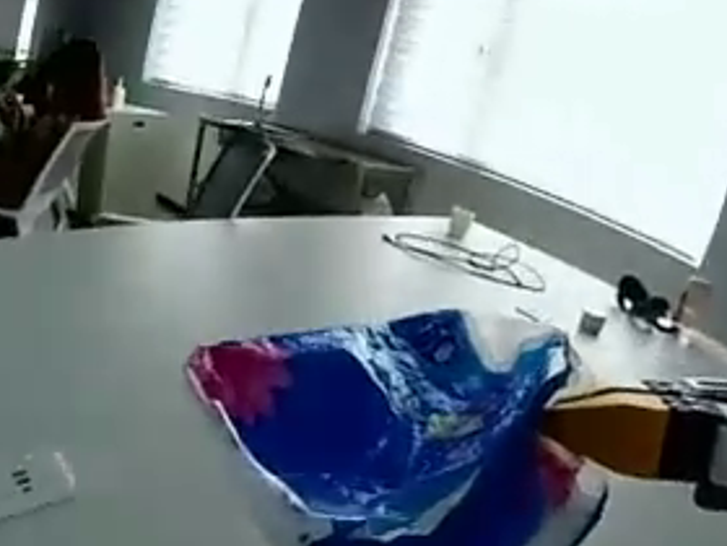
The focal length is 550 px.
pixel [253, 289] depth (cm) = 82
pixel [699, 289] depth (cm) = 134
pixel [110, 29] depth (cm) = 446
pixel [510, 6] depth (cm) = 228
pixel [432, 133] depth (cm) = 261
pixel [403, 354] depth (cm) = 18
